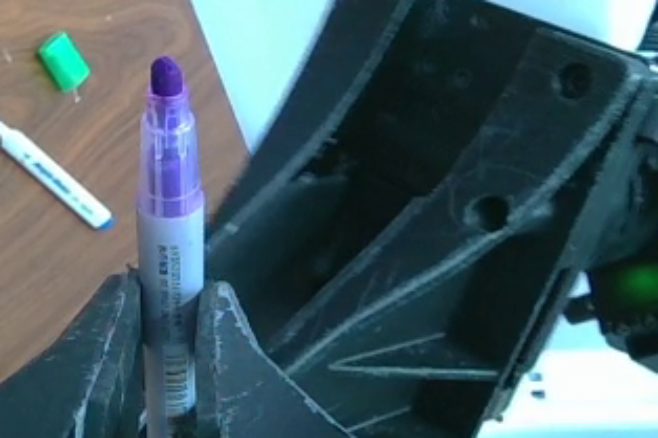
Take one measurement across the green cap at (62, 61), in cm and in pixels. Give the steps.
Physical span ~ 3.6 cm
Edges: (47, 38), (79, 87)
Apparent span = sqrt((79 - 47)**2 + (87 - 38)**2) = 59 px
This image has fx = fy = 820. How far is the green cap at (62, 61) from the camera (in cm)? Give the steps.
Depth = focal length * physical span / apparent span = 820 * 3.6 / 59 = 50.0 cm
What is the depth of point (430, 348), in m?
0.187
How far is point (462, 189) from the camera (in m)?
0.175
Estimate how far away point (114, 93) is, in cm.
57.5
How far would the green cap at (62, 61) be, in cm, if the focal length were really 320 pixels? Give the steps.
Depth = focal length * physical span / apparent span = 320 * 3.6 / 59 = 19.5 cm
